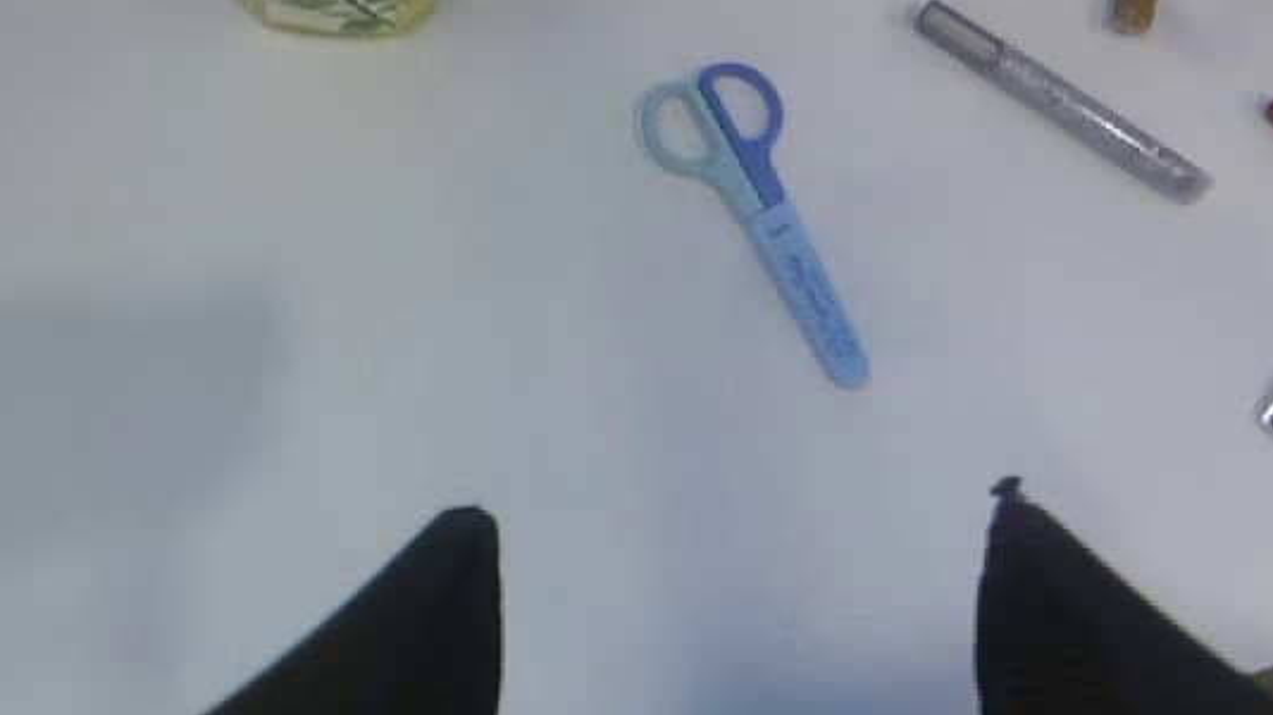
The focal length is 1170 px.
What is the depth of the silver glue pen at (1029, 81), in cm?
44.9
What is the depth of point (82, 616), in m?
0.320
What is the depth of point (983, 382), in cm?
41.3
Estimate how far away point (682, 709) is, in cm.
35.9
